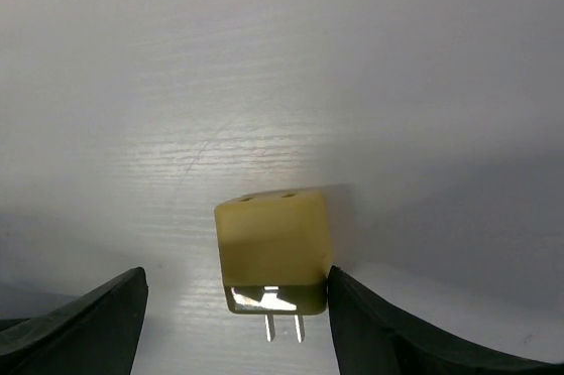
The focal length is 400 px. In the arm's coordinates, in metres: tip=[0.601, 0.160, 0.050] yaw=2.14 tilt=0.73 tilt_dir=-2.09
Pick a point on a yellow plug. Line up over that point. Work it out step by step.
Yellow plug: pixel (275, 254)
Going straight down, the gripper lands at: (235, 277)
Error right in the picture ≈ 0.015 m
Error up in the picture ≈ 0.011 m
Picture right, in the arm's axes = (cos(yaw), sin(yaw)) = (cos(2.14), sin(2.14)) = (-0.539, 0.842)
Picture up, in the arm's axes = (-sin(yaw), cos(yaw)) = (-0.842, -0.539)
Move = error right × picture right + error up × picture up = 0.015 × (-0.539, 0.842) + 0.011 × (-0.842, -0.539) = (-0.017, 0.007) m
Goal = tip + move = (0.601, 0.160) + (-0.017, 0.007) = (0.584, 0.167) m
Length of the move = √((-0.017)² + 0.007²) = 0.018 m
Lined up to begin with (within 0.02 m)? 0.018 < 0.02, so yes
